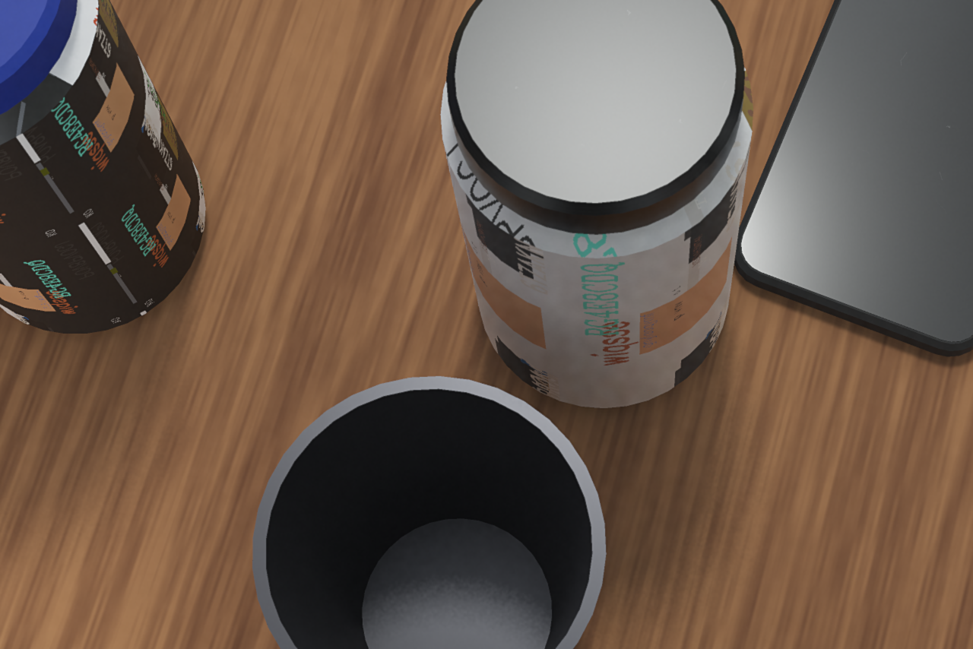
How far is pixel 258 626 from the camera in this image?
0.55m

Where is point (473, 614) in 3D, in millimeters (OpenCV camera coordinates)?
(-3, 75, 540)

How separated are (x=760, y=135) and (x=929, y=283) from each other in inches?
2.50

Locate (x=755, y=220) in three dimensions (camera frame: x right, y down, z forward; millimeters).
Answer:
(72, -28, 564)

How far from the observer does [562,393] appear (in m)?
0.55

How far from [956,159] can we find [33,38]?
25.6 cm

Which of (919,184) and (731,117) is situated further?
(919,184)

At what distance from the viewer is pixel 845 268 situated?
55.8 cm

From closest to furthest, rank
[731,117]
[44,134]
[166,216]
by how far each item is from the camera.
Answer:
1. [731,117]
2. [44,134]
3. [166,216]

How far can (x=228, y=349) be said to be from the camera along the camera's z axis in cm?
57.1

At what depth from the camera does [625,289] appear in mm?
463

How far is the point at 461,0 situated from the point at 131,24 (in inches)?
3.76

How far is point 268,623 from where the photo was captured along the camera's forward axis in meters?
0.46

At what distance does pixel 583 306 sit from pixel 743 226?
0.10 metres

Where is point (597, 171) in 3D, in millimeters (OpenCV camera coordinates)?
(23, -31, 427)

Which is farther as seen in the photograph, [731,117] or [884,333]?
[884,333]

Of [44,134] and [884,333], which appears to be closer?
[44,134]

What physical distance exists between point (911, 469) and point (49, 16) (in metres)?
0.25

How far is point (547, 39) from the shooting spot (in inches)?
17.21

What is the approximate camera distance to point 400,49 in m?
0.59

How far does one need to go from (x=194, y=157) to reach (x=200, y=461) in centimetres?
8.8

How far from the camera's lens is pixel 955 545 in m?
0.54

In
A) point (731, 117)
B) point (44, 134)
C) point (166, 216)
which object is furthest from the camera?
point (166, 216)
